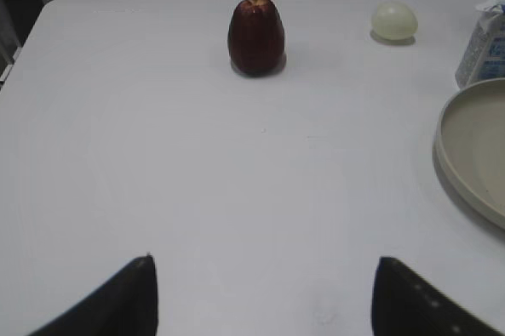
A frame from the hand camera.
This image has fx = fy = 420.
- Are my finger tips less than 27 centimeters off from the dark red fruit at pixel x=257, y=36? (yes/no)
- no
